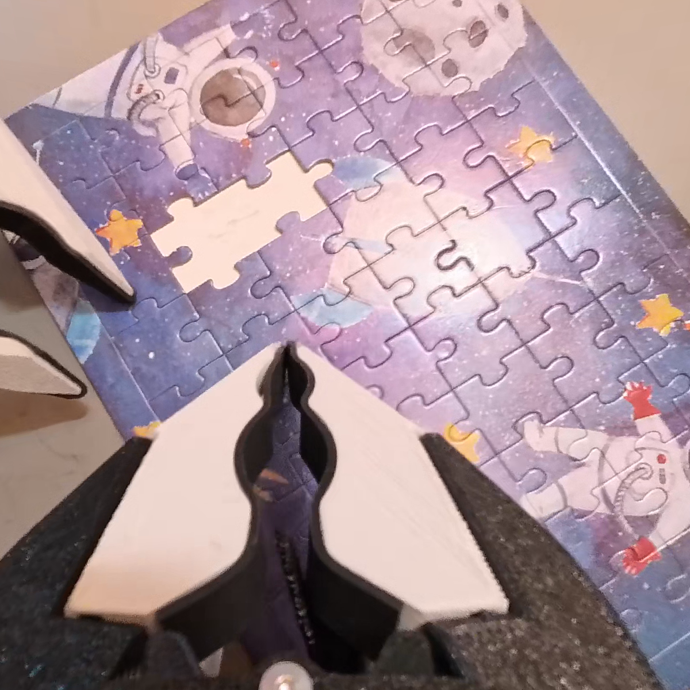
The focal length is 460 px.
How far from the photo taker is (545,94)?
0.201 metres

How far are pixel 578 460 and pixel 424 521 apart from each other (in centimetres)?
11.6

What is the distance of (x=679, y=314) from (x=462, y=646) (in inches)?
6.75

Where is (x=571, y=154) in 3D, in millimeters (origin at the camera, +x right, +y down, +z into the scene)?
(83, -69, 196)

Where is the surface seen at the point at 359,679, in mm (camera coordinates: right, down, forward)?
(1, 38, 49)

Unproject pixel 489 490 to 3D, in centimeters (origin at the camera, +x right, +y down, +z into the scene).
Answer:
(2.5, 2.7, 8.4)

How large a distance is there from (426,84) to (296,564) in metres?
0.186

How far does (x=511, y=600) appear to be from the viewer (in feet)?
0.213

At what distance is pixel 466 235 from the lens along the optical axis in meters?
0.185

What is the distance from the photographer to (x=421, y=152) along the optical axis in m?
0.190

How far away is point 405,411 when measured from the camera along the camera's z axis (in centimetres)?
16.7

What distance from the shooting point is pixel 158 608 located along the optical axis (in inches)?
2.26

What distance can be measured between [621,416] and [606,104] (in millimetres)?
119

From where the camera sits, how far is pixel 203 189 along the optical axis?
17.8 centimetres

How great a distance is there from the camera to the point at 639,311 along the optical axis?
7.26 inches

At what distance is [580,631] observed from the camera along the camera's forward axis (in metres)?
0.061
